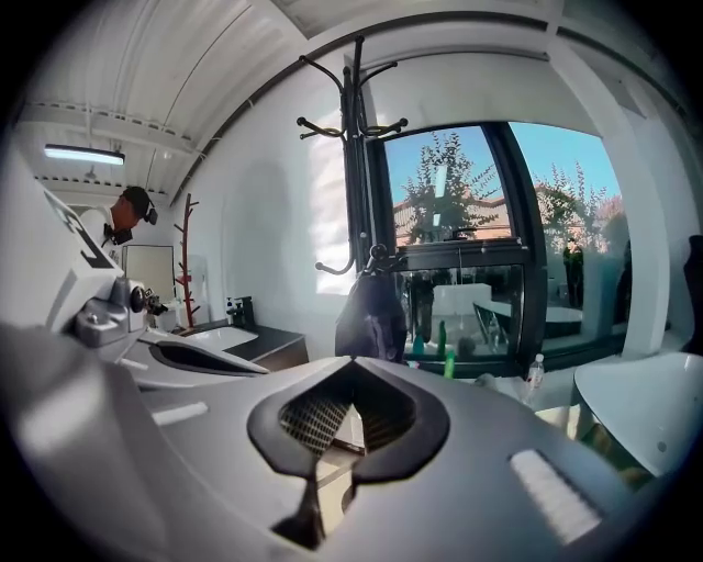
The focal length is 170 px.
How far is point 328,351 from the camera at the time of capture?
0.689 metres

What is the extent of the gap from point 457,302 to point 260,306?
42.80 inches

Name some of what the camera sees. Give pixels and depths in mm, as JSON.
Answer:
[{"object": "bag", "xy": [371, 313], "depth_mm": 215}]

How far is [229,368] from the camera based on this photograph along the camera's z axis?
9.7cm

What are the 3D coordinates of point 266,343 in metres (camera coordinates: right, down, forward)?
(-0.381, 0.279, 0.639)

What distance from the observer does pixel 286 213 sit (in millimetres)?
759

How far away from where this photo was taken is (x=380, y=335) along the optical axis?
0.208 m

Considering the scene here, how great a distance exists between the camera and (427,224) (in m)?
0.790

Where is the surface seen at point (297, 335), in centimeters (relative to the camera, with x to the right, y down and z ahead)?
(-26.8, 26.6, 72.5)

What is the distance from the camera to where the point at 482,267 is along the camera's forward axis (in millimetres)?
723

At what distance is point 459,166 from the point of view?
695 millimetres

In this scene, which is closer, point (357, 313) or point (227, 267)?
point (357, 313)

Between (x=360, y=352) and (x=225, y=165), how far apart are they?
182.2 centimetres

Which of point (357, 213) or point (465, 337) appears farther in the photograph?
point (465, 337)

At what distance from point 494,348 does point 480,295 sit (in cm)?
33.2

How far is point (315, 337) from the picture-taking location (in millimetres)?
714

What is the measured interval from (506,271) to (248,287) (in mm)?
1443
